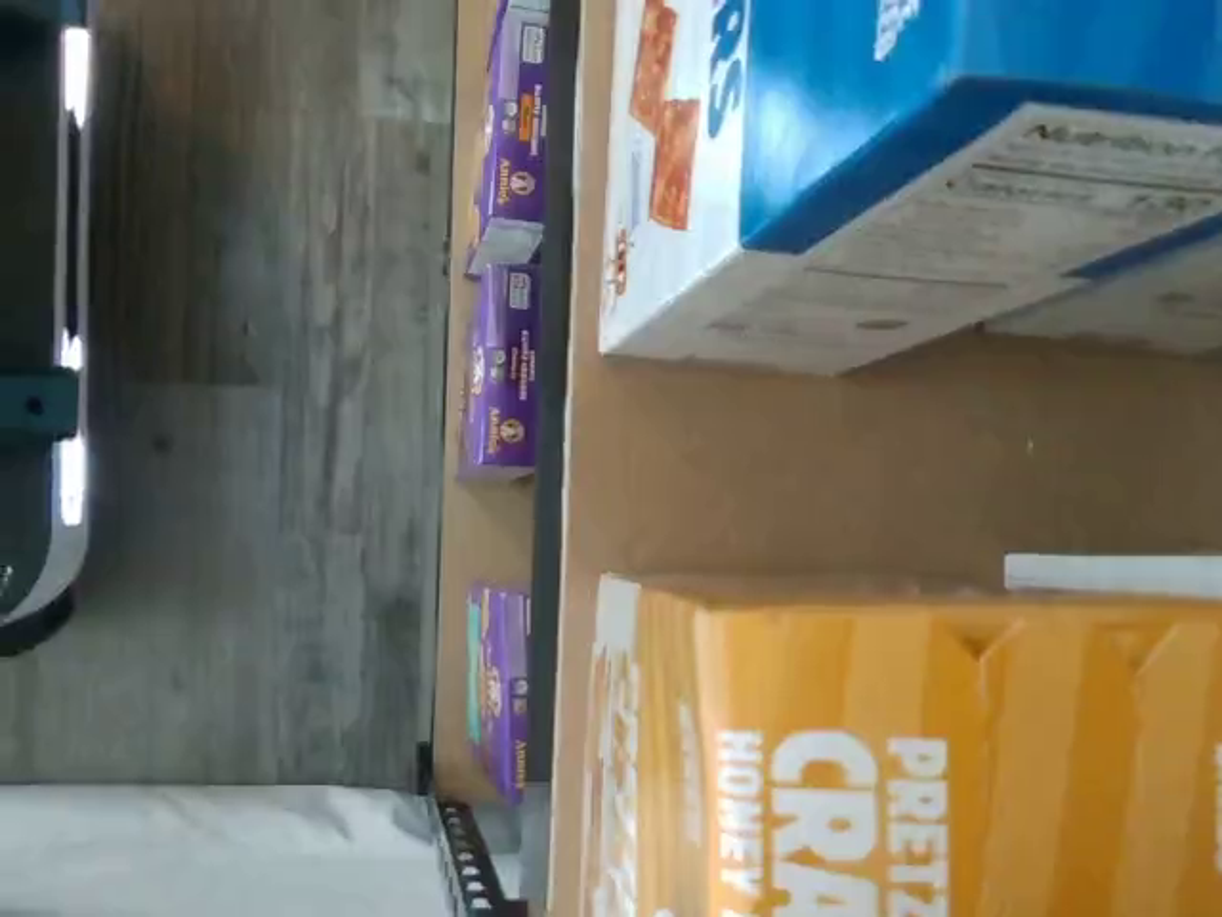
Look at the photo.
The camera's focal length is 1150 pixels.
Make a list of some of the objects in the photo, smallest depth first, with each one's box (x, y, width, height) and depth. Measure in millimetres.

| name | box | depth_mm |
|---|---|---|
| blue snack box | [601, 0, 621, 374] | 168 |
| purple box | [462, 266, 78, 212] | 778 |
| purple box | [470, 586, 61, 218] | 781 |
| purple box | [468, 4, 80, 273] | 788 |

